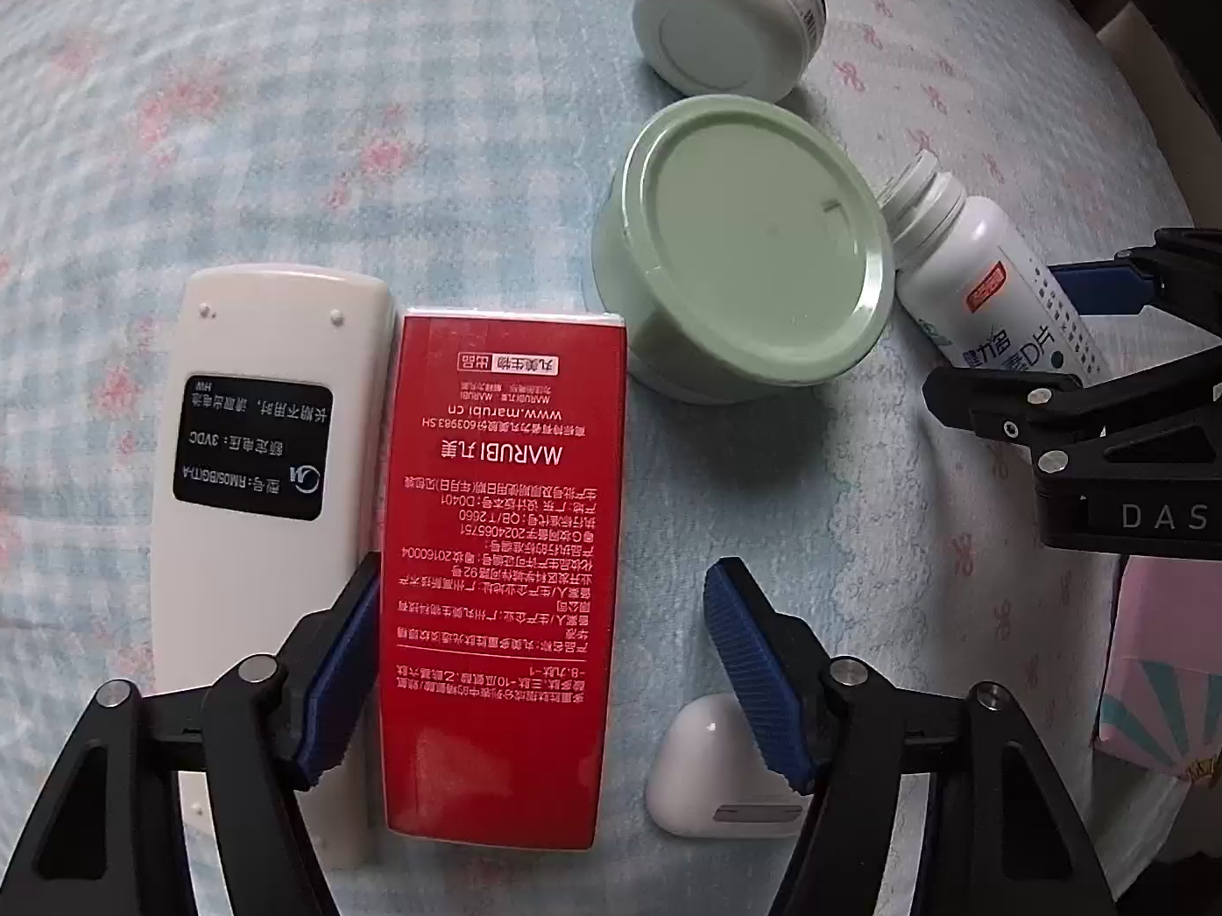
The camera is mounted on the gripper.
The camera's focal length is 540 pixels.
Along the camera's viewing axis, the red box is 8.9 cm out.
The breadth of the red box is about 4.1 cm.
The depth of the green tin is 10.1 cm.
